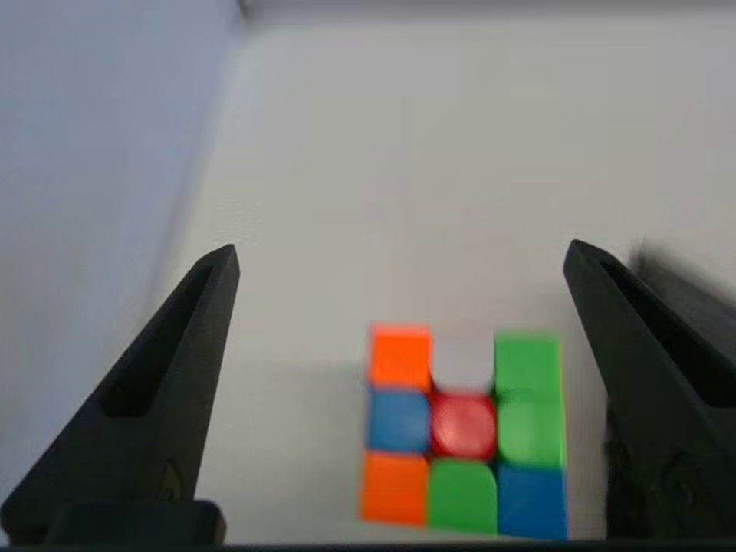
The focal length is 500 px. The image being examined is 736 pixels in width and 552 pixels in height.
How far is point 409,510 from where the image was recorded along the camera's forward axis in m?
0.135

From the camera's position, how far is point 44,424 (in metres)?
0.171

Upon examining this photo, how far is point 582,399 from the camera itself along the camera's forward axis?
0.639 ft

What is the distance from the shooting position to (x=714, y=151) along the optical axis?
0.762 ft

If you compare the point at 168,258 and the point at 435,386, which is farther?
the point at 168,258

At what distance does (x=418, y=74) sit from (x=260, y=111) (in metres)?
0.090

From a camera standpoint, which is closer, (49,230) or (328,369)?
(49,230)

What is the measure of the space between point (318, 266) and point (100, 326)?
9.5 centimetres

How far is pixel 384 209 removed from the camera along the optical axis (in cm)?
24.2

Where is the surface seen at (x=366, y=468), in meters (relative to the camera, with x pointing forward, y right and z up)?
(0.141, 0.000, -0.055)

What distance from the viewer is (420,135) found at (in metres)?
0.257

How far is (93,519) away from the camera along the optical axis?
0.058 m

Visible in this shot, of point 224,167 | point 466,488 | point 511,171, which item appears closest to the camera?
point 466,488

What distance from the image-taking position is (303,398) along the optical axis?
8.26 inches

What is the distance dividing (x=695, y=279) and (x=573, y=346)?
0.057 meters

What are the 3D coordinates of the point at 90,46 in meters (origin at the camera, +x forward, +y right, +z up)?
(0.179, -0.100, 0.083)

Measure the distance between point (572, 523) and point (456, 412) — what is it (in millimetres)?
78

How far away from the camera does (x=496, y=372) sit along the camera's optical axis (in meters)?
0.147

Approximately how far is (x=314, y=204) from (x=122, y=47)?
104 millimetres

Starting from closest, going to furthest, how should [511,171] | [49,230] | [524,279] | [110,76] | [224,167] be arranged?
[49,230], [110,76], [524,279], [511,171], [224,167]

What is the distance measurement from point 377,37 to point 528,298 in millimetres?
178

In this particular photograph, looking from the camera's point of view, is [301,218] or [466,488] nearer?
[466,488]

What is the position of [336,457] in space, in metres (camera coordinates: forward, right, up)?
(0.199, -0.013, -0.073)
